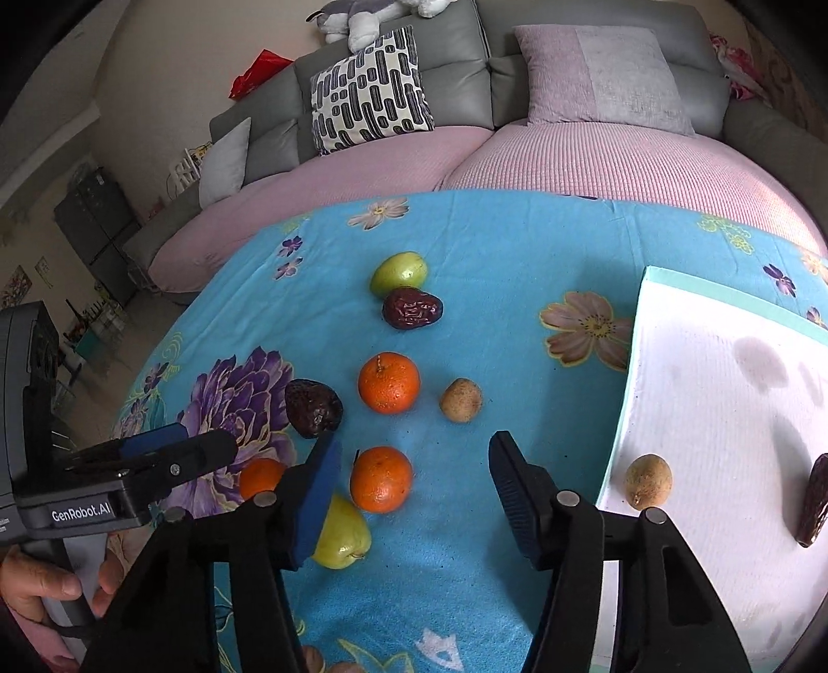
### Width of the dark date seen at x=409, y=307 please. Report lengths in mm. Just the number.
31

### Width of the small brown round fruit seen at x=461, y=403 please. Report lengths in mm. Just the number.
24

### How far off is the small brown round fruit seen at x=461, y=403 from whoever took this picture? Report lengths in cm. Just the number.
16.9

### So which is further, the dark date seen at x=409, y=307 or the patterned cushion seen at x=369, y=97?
patterned cushion

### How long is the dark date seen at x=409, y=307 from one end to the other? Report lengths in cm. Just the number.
4.5

